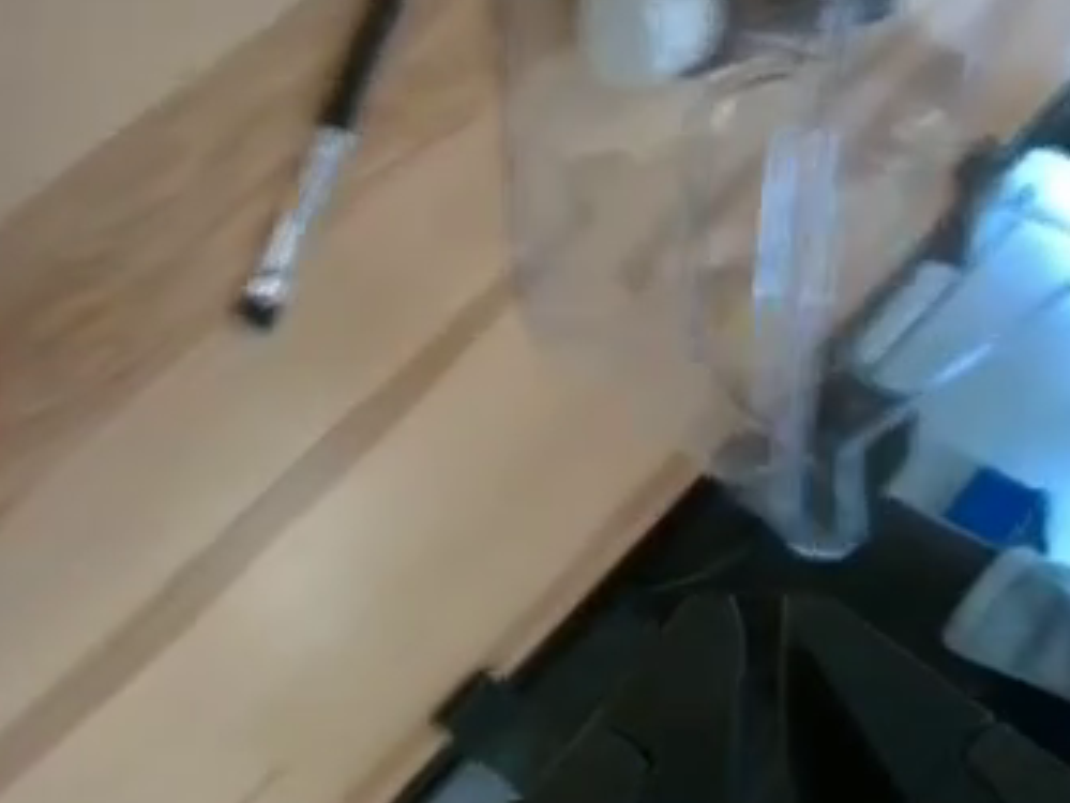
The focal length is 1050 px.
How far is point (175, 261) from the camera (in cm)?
21.5
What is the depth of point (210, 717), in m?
0.281
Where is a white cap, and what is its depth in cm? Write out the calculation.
Location: (653, 14)
Endpoints: (583, 41), (724, 8)
Size in pixels = sqrt((724 - 583)^2 + (41 - 8)^2) = 145 px
Actual size ≈ 3.5 cm
Depth = focal length * actual size / size in pixels = 1050 * 3.5 / 145 = 25.3 cm
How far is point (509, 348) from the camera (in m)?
0.298
